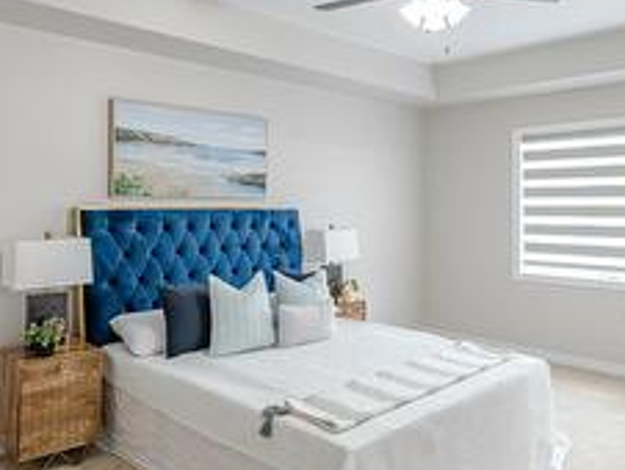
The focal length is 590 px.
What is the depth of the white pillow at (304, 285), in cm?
388.5
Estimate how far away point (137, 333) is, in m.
3.52
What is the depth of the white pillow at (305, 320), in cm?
370.8
